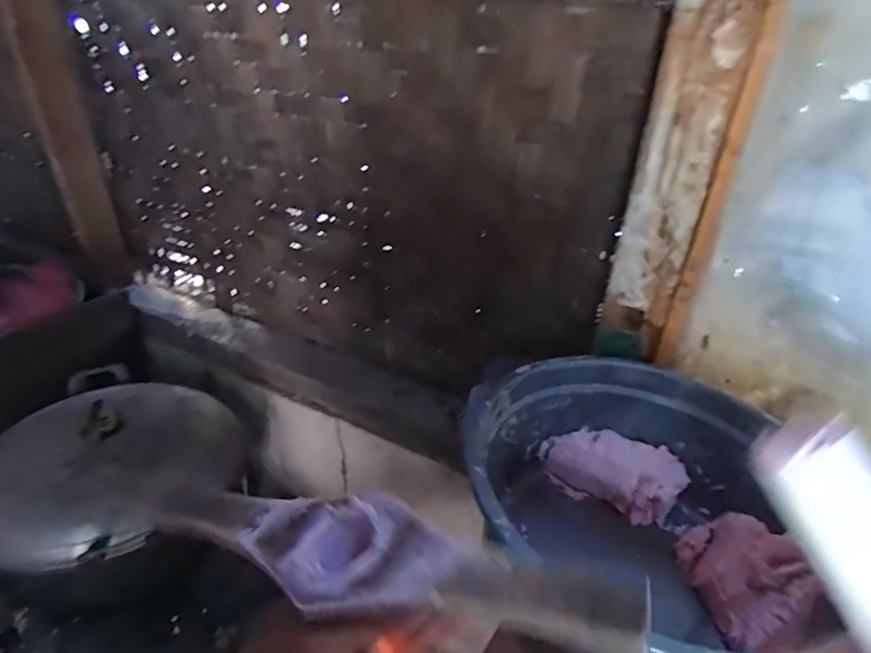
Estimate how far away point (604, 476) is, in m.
0.716
